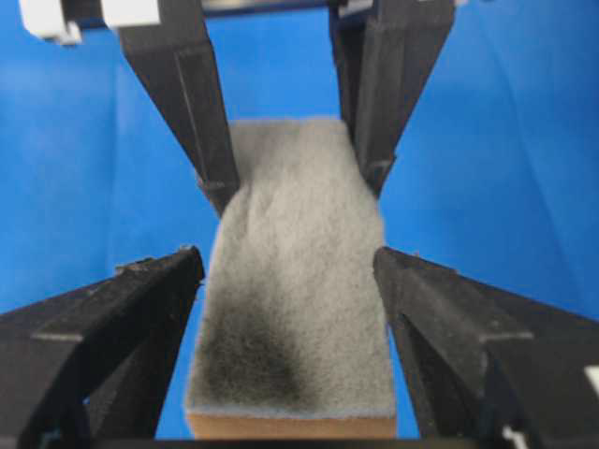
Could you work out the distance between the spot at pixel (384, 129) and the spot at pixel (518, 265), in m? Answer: Approximately 0.202 m.
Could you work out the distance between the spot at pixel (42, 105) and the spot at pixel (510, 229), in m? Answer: Approximately 0.346 m.
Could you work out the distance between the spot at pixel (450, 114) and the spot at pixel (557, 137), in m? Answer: Approximately 0.074 m.
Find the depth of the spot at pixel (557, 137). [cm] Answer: Approximately 41.9 cm.
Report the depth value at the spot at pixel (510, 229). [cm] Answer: Approximately 38.1 cm.
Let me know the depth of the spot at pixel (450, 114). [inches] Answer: Approximately 17.1 in.
